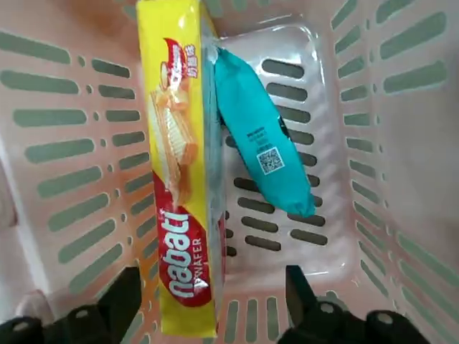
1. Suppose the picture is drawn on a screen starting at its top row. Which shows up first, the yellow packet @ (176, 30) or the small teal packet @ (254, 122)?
the yellow packet
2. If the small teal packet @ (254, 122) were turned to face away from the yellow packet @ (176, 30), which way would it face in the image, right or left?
right
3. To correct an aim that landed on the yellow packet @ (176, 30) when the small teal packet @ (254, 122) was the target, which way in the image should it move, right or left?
right
